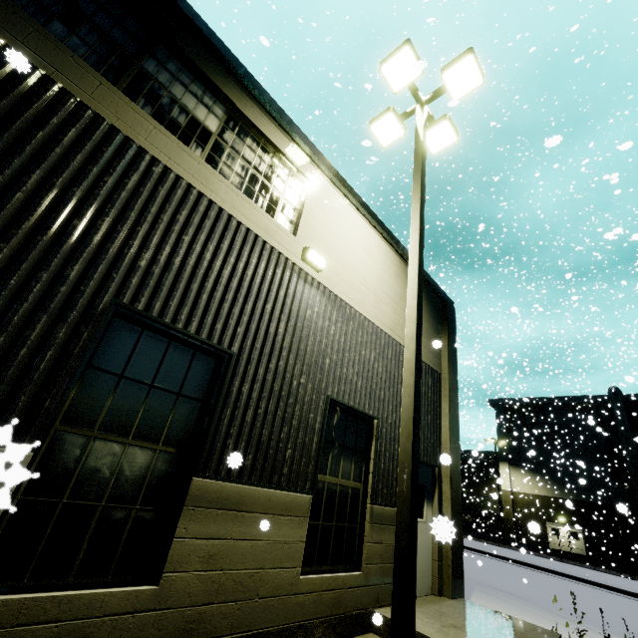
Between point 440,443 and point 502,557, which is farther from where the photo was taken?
point 502,557

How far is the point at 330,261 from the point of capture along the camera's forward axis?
6367mm

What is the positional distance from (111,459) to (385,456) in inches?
190

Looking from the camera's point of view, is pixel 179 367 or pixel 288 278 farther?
pixel 288 278

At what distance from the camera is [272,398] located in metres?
4.66

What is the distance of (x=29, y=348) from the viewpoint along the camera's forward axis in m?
2.85

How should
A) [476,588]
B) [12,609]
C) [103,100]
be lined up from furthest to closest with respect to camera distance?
1. [476,588]
2. [103,100]
3. [12,609]

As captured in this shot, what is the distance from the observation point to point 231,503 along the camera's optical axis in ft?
12.8

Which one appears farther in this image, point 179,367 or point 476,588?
point 476,588

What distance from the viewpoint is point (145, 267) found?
12.2 ft

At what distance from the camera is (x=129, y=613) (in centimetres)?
297

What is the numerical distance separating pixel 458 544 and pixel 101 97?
10422mm

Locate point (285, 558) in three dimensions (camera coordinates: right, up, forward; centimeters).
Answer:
(-45, -322, 428)

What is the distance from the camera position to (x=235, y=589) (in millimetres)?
3727

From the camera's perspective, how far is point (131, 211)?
12.2 feet

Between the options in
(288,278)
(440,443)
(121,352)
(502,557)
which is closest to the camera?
(121,352)

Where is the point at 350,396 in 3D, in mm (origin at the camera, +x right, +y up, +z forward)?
(587, -1445, 5965)

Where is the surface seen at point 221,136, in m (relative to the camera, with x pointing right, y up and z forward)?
(-1.57, 2.96, 5.17)

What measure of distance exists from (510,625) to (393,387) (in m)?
4.64

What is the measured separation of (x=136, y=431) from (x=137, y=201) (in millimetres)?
2643

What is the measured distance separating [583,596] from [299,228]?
17.8m

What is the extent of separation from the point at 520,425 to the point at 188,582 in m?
46.1

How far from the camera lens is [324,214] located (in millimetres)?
6543
